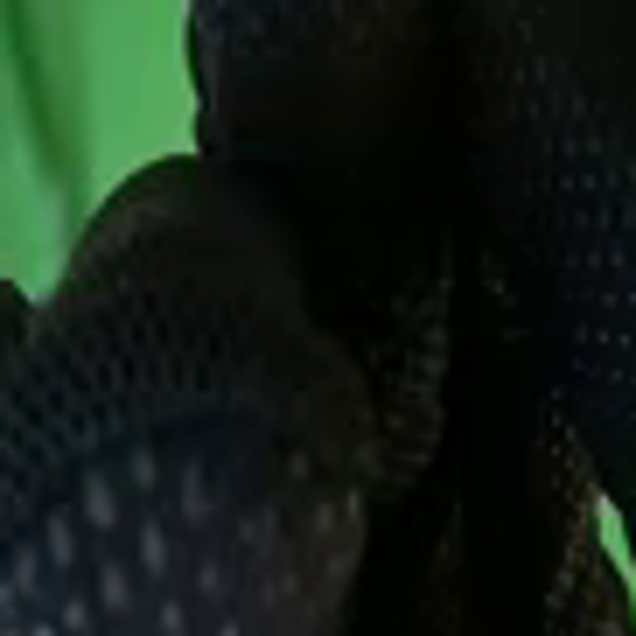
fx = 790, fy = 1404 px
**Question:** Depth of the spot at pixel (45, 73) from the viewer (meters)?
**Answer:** Looks like 0.86 meters.

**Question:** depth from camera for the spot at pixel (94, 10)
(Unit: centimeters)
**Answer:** That's 84 centimeters.

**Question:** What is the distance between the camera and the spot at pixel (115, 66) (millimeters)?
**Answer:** 848 millimeters.

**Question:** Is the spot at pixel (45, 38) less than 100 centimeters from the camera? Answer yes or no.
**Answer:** yes

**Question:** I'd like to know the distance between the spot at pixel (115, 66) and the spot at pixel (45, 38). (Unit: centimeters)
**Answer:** Around 8 centimeters.

